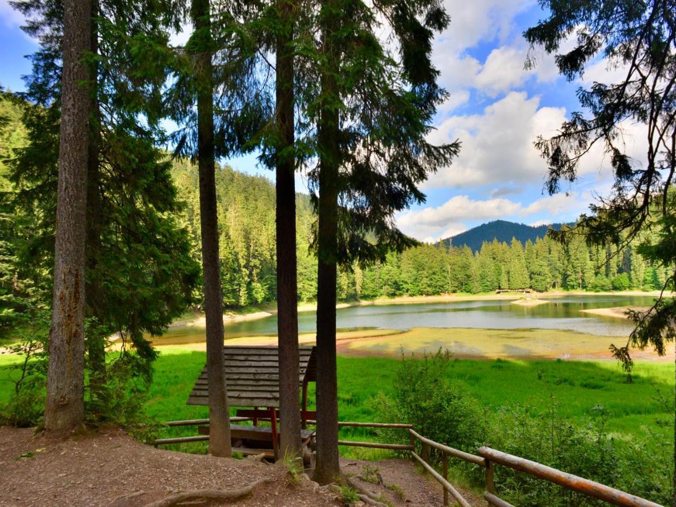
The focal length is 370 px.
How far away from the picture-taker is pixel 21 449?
430cm

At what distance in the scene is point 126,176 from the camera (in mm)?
7418

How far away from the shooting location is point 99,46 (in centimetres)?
620

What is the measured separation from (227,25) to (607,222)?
5.89 m

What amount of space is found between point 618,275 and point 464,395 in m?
80.2

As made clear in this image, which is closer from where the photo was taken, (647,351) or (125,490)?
(125,490)

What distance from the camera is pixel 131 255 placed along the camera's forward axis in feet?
25.7

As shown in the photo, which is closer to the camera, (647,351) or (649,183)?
(649,183)

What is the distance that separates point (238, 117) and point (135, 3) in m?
3.72

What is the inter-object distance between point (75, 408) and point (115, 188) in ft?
14.3

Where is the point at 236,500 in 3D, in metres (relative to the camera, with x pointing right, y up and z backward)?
(-0.98, -2.41, -3.63)

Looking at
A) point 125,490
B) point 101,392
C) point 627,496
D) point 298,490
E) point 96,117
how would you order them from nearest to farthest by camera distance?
point 627,496, point 125,490, point 298,490, point 101,392, point 96,117

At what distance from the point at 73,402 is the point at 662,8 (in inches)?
357

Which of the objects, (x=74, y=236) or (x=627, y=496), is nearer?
(x=627, y=496)

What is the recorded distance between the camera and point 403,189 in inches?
221

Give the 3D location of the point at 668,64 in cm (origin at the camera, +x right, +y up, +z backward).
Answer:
(471, 269, -526)

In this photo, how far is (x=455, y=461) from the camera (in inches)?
302

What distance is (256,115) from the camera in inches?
211

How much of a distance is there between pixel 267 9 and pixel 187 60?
1.09 m

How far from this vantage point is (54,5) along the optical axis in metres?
6.83

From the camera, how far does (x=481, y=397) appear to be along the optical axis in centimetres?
1347

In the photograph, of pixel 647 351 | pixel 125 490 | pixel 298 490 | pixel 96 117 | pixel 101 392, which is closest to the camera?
pixel 125 490

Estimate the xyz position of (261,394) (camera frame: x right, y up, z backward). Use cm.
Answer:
(-129, -241, -635)
